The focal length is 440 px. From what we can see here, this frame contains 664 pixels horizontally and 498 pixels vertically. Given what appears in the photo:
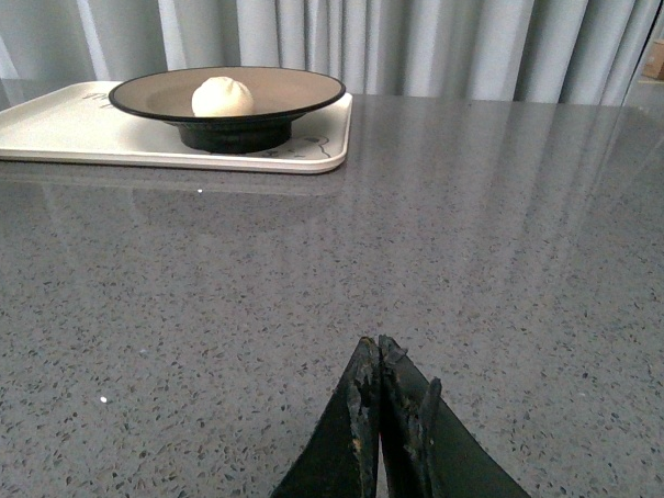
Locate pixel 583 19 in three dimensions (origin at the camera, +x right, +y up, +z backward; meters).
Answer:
(0.340, 0.311, -0.587)

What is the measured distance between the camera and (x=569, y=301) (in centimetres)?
24.1

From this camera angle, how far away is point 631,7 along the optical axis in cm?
55.9

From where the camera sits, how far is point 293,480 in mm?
60

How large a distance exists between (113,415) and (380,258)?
16.7 cm

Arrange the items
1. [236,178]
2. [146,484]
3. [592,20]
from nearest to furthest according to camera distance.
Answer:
1. [146,484]
2. [236,178]
3. [592,20]

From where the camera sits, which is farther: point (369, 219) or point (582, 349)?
point (369, 219)

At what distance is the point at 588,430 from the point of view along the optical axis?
0.170 m

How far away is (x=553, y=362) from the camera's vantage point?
0.201 meters

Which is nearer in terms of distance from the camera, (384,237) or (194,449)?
(194,449)

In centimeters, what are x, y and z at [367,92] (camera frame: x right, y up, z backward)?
(5.3, 23.7, -66.0)

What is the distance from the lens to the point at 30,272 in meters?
0.255

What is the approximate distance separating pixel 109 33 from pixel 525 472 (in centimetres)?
73.6

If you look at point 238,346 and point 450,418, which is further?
point 238,346

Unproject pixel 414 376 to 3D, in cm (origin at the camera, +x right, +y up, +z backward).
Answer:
(1.6, -2.4, -8.3)

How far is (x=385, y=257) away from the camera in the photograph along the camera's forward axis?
0.276 m

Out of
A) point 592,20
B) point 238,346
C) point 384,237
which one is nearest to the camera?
point 238,346

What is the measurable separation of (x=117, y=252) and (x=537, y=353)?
0.247 metres

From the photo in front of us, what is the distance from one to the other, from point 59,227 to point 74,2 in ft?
1.710

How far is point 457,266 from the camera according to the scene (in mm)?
269

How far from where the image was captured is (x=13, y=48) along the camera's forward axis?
0.662m

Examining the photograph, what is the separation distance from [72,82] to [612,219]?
2.553 ft

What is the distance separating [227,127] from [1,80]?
578 mm
